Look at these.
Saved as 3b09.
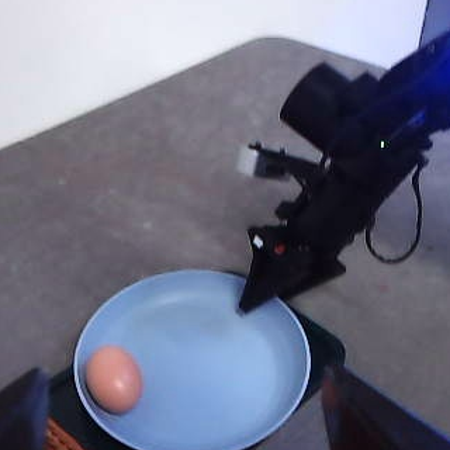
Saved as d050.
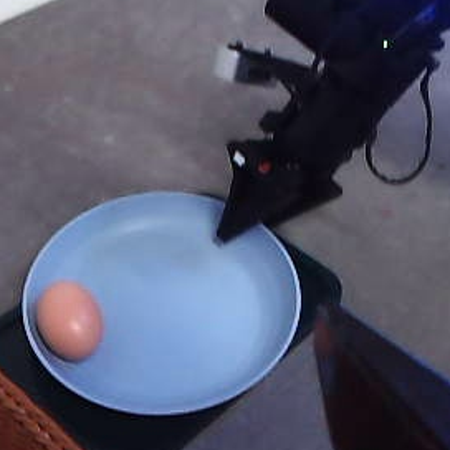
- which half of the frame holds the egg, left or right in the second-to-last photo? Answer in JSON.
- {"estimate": "left"}
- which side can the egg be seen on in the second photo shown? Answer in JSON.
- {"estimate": "left"}
